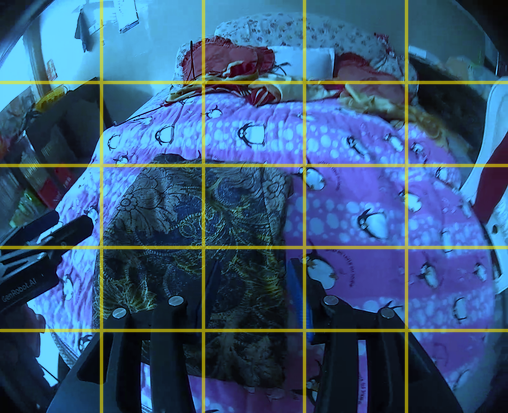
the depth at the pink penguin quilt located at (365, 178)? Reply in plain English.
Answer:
Close to 26.3 cm.
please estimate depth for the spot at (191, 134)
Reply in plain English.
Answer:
It's about 34.2 cm away.
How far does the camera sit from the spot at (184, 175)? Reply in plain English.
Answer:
The spot at (184, 175) sits about 24.3 cm away.
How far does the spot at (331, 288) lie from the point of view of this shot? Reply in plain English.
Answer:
I'd estimate 19.0 cm.
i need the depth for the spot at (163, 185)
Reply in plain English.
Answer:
About 23.3 cm from the camera.
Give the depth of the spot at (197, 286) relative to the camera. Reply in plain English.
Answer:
About 8.4 cm.
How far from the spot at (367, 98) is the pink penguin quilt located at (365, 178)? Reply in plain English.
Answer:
Around 30.7 cm.
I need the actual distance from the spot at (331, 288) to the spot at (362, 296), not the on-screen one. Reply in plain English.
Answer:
It's about 4.0 cm.
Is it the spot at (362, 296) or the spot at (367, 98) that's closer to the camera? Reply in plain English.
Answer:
Pretty sure it's the spot at (362, 296).
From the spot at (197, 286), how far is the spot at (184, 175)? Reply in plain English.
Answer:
approx 19.1 cm
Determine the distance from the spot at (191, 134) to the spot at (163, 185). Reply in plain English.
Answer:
Looks like 15.9 cm.
